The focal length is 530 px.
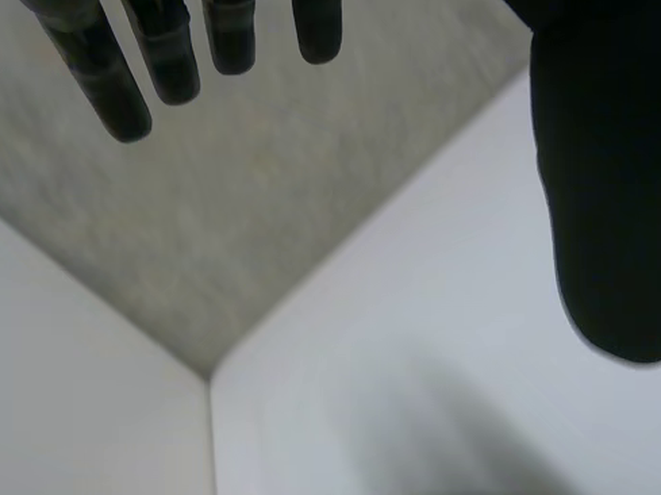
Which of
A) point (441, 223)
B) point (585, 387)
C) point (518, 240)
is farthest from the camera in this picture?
point (441, 223)

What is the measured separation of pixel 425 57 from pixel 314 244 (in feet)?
0.93

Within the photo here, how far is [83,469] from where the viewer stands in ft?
1.41

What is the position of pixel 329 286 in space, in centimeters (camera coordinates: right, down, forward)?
(-0.2, 4.9, 66.9)

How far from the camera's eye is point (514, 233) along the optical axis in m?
0.48

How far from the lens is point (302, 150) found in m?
0.68

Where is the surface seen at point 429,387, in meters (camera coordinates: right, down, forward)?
(0.079, 0.112, 0.421)

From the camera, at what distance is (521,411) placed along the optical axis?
35.0 cm

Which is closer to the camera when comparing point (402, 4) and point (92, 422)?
point (92, 422)

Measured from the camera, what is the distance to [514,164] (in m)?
0.57

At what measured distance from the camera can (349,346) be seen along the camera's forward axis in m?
0.54

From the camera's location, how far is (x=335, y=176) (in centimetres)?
70.3

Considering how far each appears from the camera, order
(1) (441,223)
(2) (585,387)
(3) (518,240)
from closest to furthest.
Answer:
(2) (585,387), (3) (518,240), (1) (441,223)

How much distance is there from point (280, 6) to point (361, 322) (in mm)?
383

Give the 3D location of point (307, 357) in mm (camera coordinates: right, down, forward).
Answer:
(-25, 121, 582)

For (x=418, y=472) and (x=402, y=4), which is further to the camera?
(x=402, y=4)

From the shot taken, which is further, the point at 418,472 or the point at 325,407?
the point at 325,407

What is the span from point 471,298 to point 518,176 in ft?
0.53

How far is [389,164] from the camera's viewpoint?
71.6 centimetres

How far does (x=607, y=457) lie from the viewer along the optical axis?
11.56 inches

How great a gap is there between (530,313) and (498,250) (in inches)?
3.58

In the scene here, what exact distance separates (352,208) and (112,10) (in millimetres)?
367

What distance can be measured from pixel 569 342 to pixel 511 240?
136 mm
